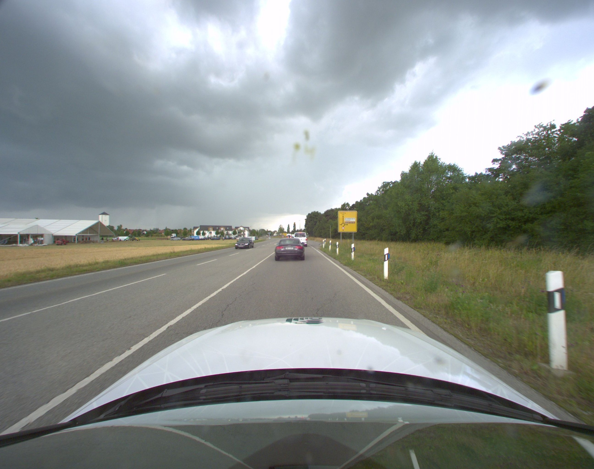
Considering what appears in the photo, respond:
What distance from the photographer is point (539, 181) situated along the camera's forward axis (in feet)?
41.3

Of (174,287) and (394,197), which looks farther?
(394,197)

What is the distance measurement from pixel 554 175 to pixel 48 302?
22267 mm

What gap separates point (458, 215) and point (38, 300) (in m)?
23.3

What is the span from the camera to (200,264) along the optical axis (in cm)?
1282

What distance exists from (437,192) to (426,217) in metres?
2.78

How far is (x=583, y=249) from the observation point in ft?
35.3

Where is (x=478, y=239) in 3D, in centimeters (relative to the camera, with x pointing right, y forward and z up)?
(1276, 1600, -46)

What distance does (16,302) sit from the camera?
558 centimetres

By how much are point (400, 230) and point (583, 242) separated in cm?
1500

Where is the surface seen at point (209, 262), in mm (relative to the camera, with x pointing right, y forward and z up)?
(-5677, 13775, -1775)

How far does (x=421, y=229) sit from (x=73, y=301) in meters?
26.8

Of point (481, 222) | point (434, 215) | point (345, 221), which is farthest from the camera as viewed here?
point (345, 221)

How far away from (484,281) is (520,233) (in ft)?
33.9

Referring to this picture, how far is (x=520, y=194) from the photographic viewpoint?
572 inches

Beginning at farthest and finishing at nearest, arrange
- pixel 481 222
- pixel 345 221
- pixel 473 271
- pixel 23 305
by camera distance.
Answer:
1. pixel 345 221
2. pixel 481 222
3. pixel 473 271
4. pixel 23 305

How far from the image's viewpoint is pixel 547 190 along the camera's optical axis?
12.0 metres

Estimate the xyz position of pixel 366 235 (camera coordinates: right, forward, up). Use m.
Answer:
(11.75, 40.02, -0.43)

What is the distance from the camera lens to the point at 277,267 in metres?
10.6

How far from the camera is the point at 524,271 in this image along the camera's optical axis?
720 cm

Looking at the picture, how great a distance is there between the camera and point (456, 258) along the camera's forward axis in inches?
431

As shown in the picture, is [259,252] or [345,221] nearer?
[259,252]

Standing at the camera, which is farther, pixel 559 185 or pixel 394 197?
pixel 394 197
